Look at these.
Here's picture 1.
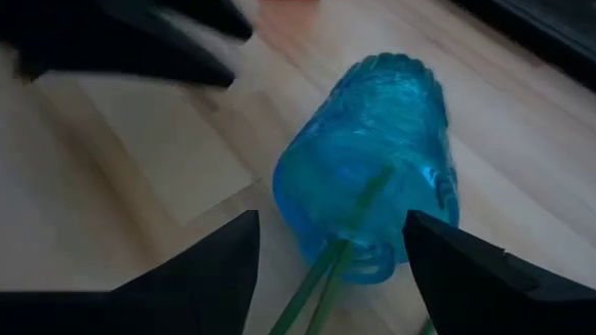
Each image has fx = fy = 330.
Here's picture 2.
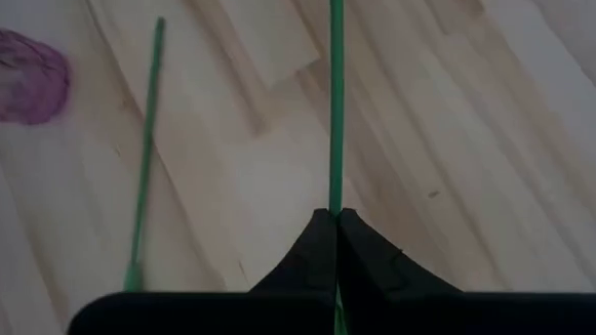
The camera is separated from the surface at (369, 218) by 8.1 in.
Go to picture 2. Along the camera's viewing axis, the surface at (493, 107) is 7.4 in out.
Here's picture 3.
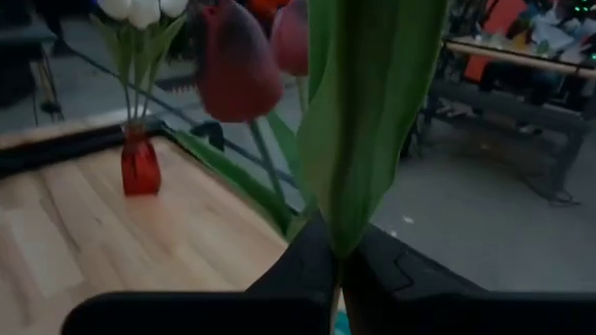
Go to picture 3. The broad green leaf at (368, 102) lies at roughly 2.6 in from the camera.
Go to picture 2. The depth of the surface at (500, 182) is 7.4 in.
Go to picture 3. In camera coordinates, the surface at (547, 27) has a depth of 89.2 in.
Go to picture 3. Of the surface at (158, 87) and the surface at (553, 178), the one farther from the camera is the surface at (158, 87).
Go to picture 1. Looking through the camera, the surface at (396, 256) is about 4.9 in away.
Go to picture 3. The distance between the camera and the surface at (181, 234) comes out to 18.7 in.
